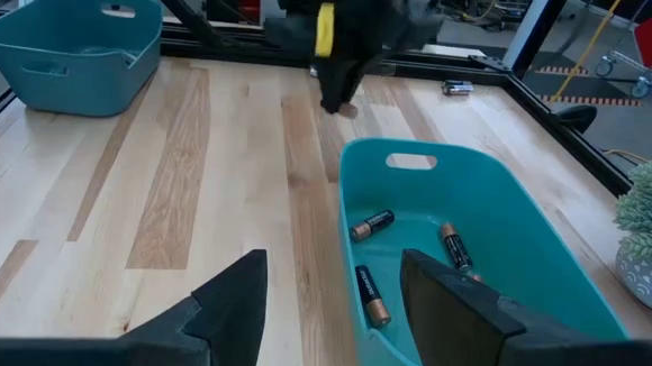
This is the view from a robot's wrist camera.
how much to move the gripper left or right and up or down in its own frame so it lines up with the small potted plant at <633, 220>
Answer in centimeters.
26.5 cm right and 6.1 cm down
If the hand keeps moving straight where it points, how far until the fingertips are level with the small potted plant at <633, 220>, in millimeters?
approximately 177 mm
